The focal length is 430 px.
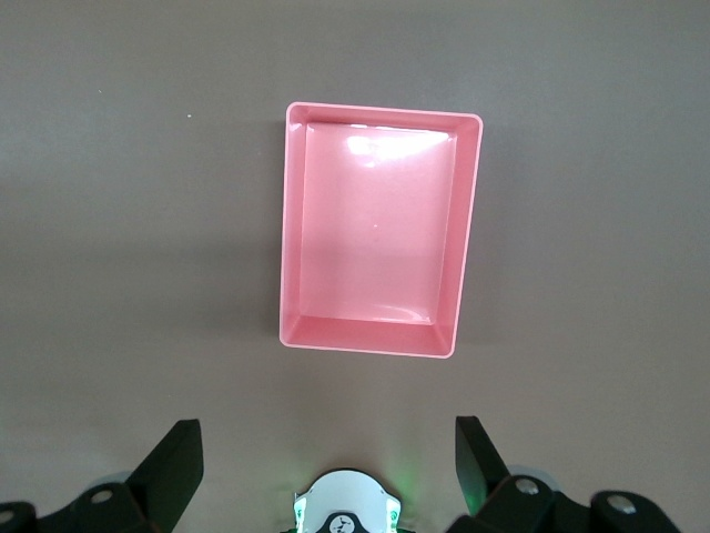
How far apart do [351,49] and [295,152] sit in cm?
16.7

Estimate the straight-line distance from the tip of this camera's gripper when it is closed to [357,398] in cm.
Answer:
58.0

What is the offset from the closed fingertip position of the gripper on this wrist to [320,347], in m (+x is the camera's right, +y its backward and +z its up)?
(-0.041, -0.435, -0.050)

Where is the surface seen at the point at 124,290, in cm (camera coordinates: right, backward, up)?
(-37.7, -69.1, -3.6)

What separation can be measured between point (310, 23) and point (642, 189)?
53.5cm

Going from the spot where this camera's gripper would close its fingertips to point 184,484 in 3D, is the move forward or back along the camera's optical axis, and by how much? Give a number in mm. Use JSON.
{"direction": "back", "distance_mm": 30}

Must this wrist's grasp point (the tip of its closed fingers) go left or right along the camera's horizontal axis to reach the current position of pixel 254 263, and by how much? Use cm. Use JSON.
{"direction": "left", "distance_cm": 15.0}

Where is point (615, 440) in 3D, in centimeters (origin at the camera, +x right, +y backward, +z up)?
(43.8, -72.3, -29.3)

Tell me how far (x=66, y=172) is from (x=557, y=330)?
803 millimetres

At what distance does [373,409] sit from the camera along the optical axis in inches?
28.55

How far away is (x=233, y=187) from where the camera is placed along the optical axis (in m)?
0.646

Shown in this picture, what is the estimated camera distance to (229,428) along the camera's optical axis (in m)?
0.744

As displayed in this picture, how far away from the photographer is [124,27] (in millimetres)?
599

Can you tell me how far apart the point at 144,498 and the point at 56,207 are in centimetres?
70.6

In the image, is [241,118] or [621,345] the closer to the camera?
[241,118]

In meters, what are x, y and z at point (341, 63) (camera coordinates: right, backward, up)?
(-0.023, -0.600, 0.287)

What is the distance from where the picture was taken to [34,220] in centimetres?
66.9

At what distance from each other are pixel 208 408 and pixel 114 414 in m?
0.169

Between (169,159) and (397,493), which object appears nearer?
(169,159)

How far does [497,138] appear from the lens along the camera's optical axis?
0.616 meters

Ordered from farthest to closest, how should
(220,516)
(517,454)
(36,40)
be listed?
(220,516)
(517,454)
(36,40)

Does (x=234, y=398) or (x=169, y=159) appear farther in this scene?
(x=234, y=398)

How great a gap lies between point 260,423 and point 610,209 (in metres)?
0.660

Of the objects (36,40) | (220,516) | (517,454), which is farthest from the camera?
(220,516)

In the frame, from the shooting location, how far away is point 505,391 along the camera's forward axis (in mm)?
710

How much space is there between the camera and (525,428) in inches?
28.49

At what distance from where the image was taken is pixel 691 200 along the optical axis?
62.6 cm
